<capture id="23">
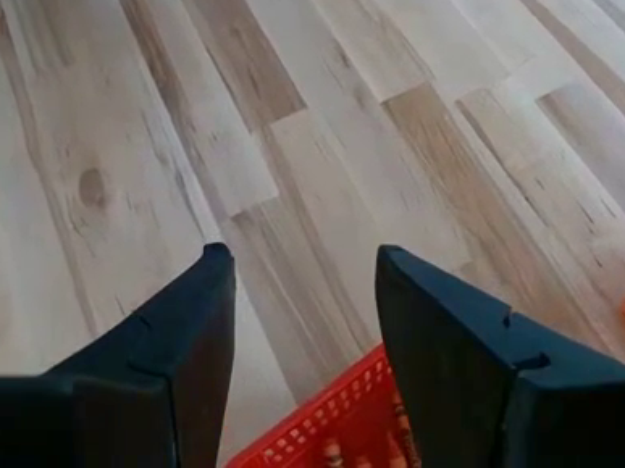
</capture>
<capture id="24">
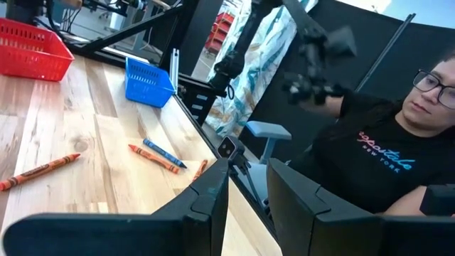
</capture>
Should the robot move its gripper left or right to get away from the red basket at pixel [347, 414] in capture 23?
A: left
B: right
A

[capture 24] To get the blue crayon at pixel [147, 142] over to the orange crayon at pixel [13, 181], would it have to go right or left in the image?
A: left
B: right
A

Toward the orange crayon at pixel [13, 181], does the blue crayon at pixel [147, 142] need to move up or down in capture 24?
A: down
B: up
A

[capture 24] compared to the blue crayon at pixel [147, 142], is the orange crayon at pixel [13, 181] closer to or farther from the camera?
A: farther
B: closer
B

